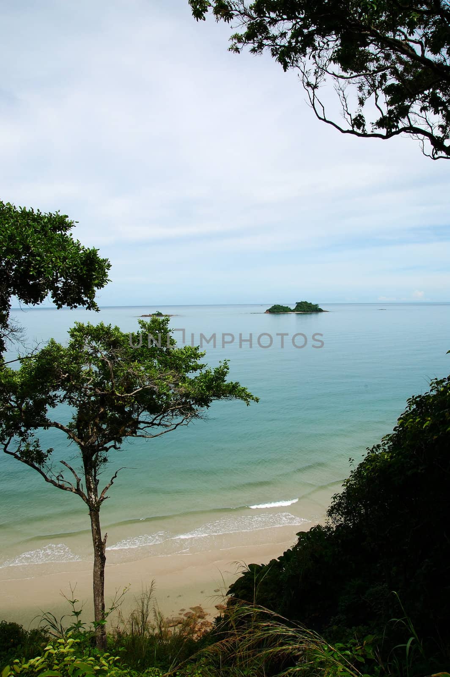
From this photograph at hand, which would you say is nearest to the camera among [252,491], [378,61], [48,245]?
[48,245]

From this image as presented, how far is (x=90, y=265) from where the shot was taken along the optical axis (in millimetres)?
6375

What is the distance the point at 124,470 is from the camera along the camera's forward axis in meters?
18.9

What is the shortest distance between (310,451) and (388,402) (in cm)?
1249

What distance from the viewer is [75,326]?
894cm

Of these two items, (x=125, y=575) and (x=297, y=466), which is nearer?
(x=125, y=575)

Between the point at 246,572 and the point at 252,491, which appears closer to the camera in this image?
the point at 246,572

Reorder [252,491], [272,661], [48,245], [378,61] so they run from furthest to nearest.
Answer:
[252,491]
[378,61]
[48,245]
[272,661]

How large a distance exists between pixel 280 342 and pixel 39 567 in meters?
62.4

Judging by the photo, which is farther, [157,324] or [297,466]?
[297,466]

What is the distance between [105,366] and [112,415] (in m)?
1.10

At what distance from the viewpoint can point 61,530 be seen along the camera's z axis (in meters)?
13.8

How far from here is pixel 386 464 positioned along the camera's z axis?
4754 millimetres

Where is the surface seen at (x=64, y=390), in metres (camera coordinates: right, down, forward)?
(-3.35, 1.08, 7.96)

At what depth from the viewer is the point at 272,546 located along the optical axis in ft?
39.4

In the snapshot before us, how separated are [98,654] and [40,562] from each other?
36.4ft

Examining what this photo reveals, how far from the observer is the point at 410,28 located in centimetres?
660

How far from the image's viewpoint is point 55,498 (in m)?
16.2

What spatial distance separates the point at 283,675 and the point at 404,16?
904cm

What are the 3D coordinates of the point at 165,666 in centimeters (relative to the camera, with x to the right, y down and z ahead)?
(-82, 455, 529)

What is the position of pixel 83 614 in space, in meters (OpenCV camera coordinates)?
(-3.50, 6.83, 9.44)

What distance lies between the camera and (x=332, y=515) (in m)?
6.84

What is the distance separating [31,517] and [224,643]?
14957mm
